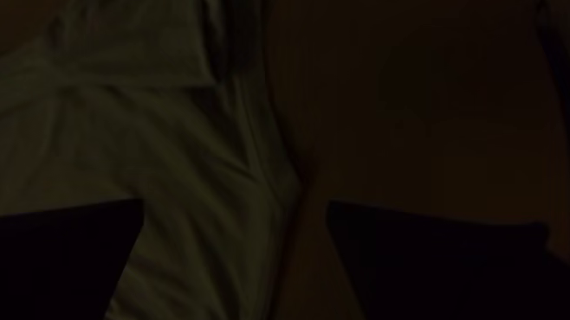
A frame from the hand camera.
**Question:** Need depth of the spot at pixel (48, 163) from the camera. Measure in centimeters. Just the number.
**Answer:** 22.8

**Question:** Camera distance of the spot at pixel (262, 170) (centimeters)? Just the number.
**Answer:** 22.2

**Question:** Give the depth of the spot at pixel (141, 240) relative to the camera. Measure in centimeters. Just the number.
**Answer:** 22.0

